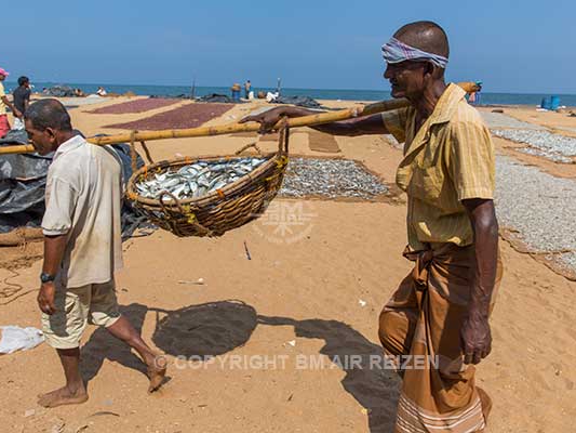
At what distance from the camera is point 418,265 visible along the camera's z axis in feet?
8.59

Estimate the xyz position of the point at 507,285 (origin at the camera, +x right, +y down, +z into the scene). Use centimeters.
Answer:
(251, 78, 544)

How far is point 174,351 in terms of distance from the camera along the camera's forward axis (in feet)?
13.1

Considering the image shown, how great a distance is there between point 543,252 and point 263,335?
4.35 metres

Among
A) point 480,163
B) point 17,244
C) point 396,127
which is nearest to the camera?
point 480,163

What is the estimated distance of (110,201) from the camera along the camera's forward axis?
10.1 feet

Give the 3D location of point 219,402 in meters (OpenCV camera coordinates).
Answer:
(-0.49, 1.33, 3.40)

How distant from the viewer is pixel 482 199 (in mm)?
2085

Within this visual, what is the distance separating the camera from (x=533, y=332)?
4.42 m

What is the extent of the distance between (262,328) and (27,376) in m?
1.93

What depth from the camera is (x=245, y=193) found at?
118 inches

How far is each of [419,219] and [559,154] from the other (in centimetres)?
1472

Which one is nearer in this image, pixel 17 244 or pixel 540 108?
pixel 17 244

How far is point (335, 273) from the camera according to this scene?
5643 mm

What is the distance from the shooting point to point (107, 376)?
3619mm

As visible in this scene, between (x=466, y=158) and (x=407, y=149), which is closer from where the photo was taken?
(x=466, y=158)

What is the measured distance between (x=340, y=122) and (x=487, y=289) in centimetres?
165

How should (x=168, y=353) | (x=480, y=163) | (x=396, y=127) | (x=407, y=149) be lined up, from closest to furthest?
(x=480, y=163)
(x=407, y=149)
(x=396, y=127)
(x=168, y=353)

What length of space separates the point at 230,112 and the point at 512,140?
15.3m

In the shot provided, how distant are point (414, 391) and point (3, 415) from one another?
2698mm

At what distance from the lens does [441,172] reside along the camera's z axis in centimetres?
224

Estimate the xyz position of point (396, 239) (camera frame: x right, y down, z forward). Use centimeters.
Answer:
(155, 33, 680)
